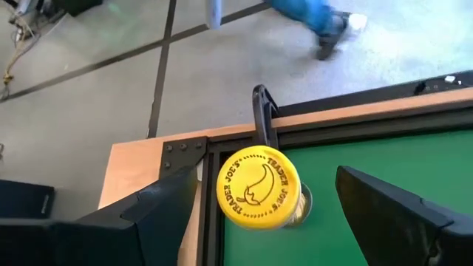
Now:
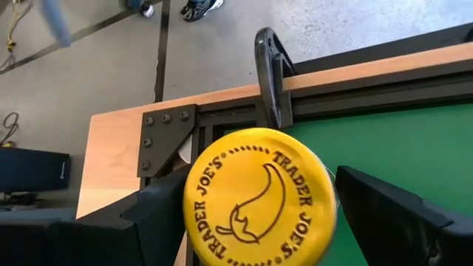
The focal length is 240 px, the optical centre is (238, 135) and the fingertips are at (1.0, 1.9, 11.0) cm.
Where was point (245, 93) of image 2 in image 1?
[244, 129]
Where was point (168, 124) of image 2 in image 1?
[184, 151]
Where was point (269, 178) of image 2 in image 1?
[265, 171]
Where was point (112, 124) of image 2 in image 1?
[132, 151]
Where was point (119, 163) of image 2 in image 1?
[136, 183]
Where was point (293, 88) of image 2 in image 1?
[279, 126]
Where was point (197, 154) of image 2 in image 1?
[207, 172]
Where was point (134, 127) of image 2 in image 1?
[153, 153]
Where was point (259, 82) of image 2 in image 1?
[255, 121]
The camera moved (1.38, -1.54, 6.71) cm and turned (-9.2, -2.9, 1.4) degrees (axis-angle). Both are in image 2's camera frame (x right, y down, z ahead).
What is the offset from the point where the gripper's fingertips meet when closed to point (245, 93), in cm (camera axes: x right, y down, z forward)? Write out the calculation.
Match in image 1: (244, 129)
Lens distortion: small
With the camera's turn undone = (244, 129) rotated by (9.2, 2.9, -1.4) degrees = (256, 90)
Disparity in x = 256 − 245 = 11 px
Pixels from centre = 256 − 238 = 18 px
Depth = (focal length × move right − pixels from centre × move ahead) ÷ disparity = (240 × 1.38 − 18 × 6.71) ÷ 11 = (331.2 − 120.78) ÷ 11 = 210.42 ÷ 11 = 19.1 cm
Right of the camera = (x − centre x) × depth ÷ focal length = (245 − 238) × 19.1 ÷ 240 = 0.6 cm
Down from the camera = (y − centre y) × depth ÷ focal length = (93 − 135) × 19.1 ÷ 240 = -3.3 cm
Offset = (right, down, depth) − fingertips = (0.6, -3.3, 19.1) − (1.0, 1.9, 11.0) = (-0.4, -5.2, 8.1) cm
Would the fingertips close on that exact spot? no
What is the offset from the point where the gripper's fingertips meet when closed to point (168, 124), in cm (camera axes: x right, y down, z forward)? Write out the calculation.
Match in image 1: (184, 151)
Lens distortion: small
With the camera's turn undone = (184, 151) rotated by (9.2, 2.9, -1.4) degrees = (197, 114)
Disparity in x = 197 − 168 = 29 px
Pixels from centre = 197 − 238 = -41 px
Depth = (focal length × move right − pixels from centre × move ahead) ÷ disparity = (240 × 1.38 − (-41) × 6.71) ÷ 29 = (331.2 − (-275.11)) ÷ 29 = 606.31 ÷ 29 = 20.9 cm
Right of the camera = (x − centre x) × depth ÷ focal length = (168 − 238) × 20.9 ÷ 240 = -6.1 cm
Down from the camera = (y − centre y) × depth ÷ focal length = (124 − 135) × 20.9 ÷ 240 = -1.0 cm
Offset = (right, down, depth) − fingertips = (-6.1, -1.0, 20.9) − (1.0, 1.9, 11.0) = (-7.1, -2.9, 9.9) cm
Would the fingertips close on that exact spot? no
